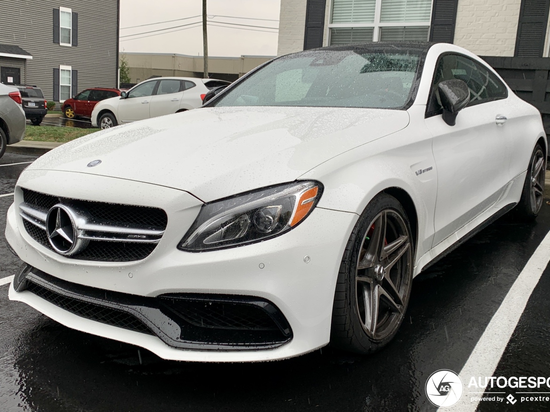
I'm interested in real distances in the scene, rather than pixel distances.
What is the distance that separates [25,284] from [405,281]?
6.17 feet

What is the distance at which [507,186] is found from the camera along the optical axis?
449cm

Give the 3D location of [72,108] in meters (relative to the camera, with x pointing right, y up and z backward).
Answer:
(-9.01, 4.34, -25.28)

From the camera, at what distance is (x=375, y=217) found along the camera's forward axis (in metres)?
2.57

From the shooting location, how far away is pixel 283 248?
7.19 feet

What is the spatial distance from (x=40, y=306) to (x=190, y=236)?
2.96 feet

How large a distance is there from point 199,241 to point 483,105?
2.75 meters

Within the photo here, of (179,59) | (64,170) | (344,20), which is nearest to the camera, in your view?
(64,170)

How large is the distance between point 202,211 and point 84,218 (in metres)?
0.54

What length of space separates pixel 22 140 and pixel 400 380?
34.5 feet

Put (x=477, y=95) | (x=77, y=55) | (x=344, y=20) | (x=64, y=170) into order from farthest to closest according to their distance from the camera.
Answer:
(x=77, y=55)
(x=344, y=20)
(x=477, y=95)
(x=64, y=170)

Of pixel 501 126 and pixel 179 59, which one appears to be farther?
pixel 179 59

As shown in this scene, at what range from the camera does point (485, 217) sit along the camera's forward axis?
412 centimetres

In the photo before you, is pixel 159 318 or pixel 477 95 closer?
pixel 159 318

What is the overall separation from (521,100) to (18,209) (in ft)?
14.0

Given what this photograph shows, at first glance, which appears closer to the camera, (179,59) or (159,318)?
(159,318)

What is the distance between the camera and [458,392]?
2434 millimetres

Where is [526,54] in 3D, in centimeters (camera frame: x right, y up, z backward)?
(438, 263, -995)

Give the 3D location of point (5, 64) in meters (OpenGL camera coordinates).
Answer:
(-12.86, 6.76, -27.14)

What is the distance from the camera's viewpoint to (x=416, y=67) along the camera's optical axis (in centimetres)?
357

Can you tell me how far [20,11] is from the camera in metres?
28.2

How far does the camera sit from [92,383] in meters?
2.46

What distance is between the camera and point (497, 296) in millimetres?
3581
